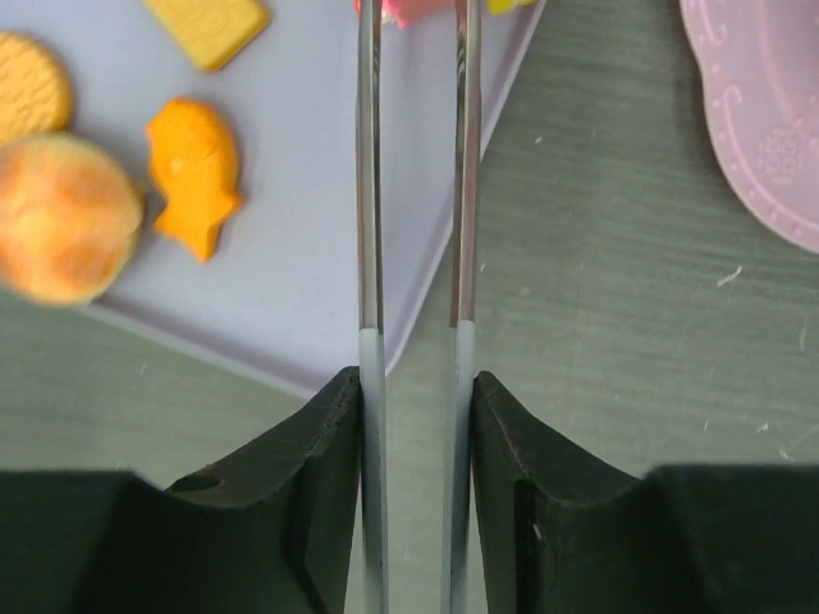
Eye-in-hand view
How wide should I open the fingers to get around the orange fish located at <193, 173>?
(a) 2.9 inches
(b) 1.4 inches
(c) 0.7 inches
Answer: b
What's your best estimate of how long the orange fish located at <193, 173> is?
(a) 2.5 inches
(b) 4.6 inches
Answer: a
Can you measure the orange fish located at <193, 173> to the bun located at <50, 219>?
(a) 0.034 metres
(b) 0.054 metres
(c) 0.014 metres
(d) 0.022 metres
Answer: b
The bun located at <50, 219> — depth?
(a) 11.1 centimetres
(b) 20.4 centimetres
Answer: b
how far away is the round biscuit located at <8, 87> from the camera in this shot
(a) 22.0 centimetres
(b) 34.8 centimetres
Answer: a
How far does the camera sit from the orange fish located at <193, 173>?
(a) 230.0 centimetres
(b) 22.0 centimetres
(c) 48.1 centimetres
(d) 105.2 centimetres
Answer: b
